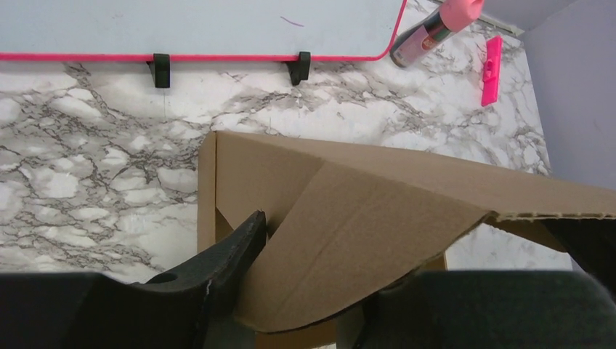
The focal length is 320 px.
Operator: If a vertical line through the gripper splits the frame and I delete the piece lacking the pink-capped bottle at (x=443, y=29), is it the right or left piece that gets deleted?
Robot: left
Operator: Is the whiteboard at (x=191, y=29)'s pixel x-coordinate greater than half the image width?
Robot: no
